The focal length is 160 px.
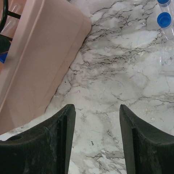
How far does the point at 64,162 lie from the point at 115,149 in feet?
0.647

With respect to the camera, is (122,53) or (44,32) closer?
(44,32)

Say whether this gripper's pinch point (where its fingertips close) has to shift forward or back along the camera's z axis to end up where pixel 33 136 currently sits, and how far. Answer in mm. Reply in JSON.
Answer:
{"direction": "back", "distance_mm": 71}

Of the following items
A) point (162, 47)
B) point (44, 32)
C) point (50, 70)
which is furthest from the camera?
point (50, 70)

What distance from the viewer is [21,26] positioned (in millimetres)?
167

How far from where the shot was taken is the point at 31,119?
346 millimetres

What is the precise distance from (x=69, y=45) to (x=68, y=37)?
0.020 metres

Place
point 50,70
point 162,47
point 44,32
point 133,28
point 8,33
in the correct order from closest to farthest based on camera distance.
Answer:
point 44,32 < point 162,47 < point 133,28 < point 50,70 < point 8,33

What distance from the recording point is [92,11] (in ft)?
0.930

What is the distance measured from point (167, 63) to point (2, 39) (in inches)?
8.56

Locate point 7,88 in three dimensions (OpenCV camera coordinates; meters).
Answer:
(-0.098, 0.002, 0.206)

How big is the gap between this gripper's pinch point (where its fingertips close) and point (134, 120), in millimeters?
55

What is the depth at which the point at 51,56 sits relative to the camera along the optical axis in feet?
0.789

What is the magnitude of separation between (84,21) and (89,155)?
0.836 ft

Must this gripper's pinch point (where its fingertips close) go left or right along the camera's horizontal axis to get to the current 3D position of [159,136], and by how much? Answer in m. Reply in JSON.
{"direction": "right", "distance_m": 0.025}

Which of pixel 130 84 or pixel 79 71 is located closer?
pixel 130 84

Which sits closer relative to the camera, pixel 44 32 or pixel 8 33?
pixel 44 32

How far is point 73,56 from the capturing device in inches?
12.00

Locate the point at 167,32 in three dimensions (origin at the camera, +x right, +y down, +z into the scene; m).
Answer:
(0.117, -0.079, 0.218)

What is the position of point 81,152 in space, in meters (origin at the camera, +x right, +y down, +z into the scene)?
(-0.011, 0.138, 0.331)

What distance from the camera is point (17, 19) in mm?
291

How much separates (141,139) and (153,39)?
20.2 centimetres

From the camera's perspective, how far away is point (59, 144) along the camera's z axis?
0.098m

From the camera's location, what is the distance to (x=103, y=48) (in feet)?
0.913

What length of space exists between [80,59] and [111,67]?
2.66 inches

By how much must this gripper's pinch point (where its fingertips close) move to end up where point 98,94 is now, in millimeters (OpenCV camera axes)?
(12, -6, 145)

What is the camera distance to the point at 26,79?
22.5cm
